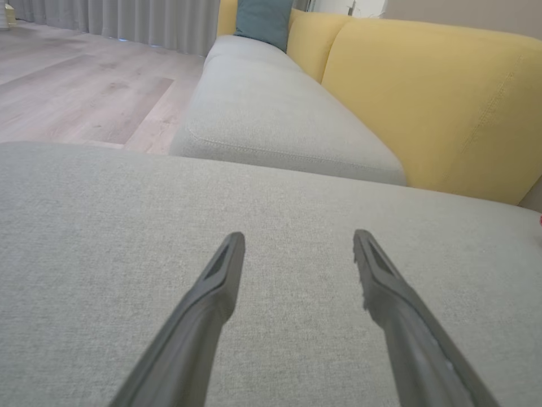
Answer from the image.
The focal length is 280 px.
**Determine whether point (177, 60) is positioned at a distance of less than 140 cm from the camera. (yes/no)**
No

**Determine whether point (324, 245) is positioned at a distance of less than 10 cm from the camera. (yes/no)**
No

**Determine whether point (304, 358) is positioned at a distance of less than 12 cm from the camera. (yes/no)**
No

**Determine whether point (123, 191) is positioned at a distance of less than 20 cm from the camera. (yes/no)**
No

**Determine whether point (47, 55) is positioned at a distance of less than 500 cm from the camera. (yes/no)**
Yes

**Determine whether point (160, 149) is positioned at a distance of less than 160 cm from the camera. (yes/no)**
Yes

**How long would a straight line from point (358, 367) to point (324, 245) be, in centimeters? Digits only.**
11.9

